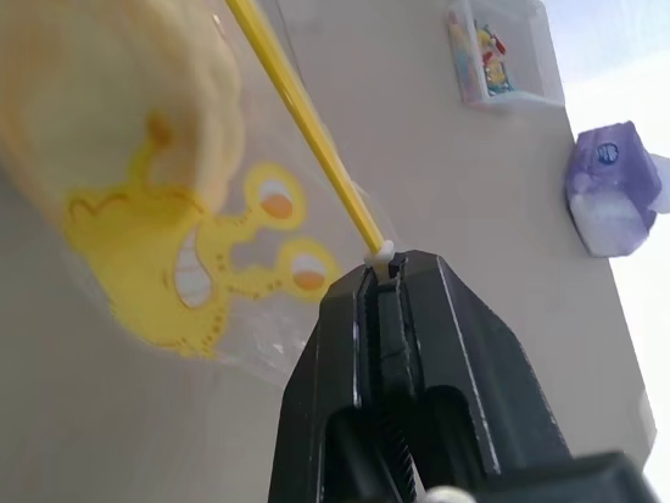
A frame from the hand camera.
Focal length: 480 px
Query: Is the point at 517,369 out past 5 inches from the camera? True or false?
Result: False
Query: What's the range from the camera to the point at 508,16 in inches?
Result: Approximately 17.9 inches
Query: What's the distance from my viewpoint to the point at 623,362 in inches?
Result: Approximately 22.5 inches
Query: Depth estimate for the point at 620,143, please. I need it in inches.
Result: Approximately 20.9 inches
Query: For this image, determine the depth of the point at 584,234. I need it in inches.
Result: Approximately 21.0 inches
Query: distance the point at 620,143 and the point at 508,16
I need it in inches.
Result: Approximately 8.0 inches
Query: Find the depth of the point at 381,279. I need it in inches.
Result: Approximately 3.5 inches
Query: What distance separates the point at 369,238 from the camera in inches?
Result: Approximately 3.6 inches
